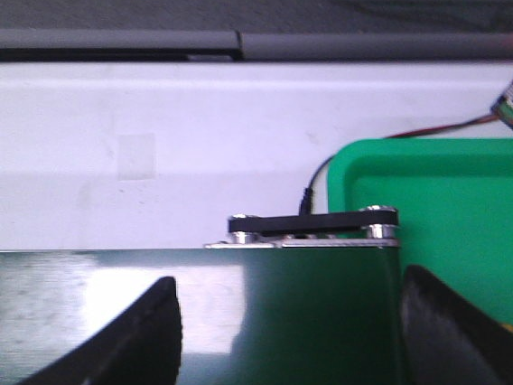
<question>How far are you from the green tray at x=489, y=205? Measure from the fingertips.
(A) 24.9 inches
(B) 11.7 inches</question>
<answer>B</answer>
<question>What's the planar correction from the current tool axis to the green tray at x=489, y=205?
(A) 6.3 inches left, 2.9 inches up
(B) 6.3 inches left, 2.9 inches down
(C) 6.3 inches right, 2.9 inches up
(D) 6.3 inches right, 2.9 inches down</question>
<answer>D</answer>
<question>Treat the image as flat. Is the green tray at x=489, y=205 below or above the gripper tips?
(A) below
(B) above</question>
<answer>B</answer>
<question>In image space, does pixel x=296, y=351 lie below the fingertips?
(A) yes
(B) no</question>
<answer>A</answer>
